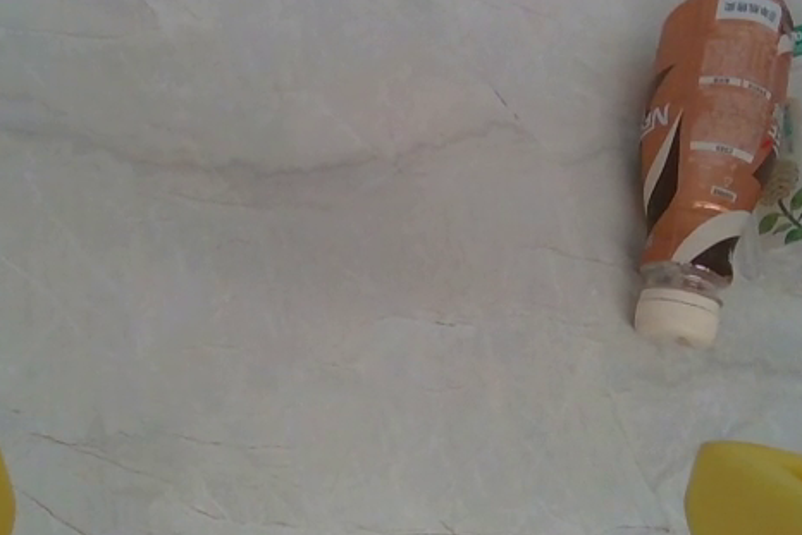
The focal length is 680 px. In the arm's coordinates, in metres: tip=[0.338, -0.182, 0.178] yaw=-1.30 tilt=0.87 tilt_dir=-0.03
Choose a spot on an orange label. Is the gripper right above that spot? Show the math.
Orange label: pixel (725, 47)
Going straight down, the gripper lands at: (197, 482)
Error right in the picture: about 0.208 m
Error up in the picture: about 0.177 m
Picture right, in the arm's axes = (cos(yaw), sin(yaw)) = (cos(-1.30), sin(-1.30)) = (0.267, -0.964)
Picture up, in the arm's axes = (-sin(yaw), cos(yaw)) = (0.964, 0.267)
Move = error right * picture right + error up * picture up = 0.208 * (0.267, -0.964) + 0.177 * (0.964, 0.267) = (0.226, -0.153) m
New position = tip + move = (0.338, -0.182) + (0.226, -0.153) = (0.564, -0.335) m
Distance to move = sqrt(0.226^2 + (-0.153)^2) = 0.273 m
Lined up (within 0.02 m)? 0.273 >= 0.02, so no
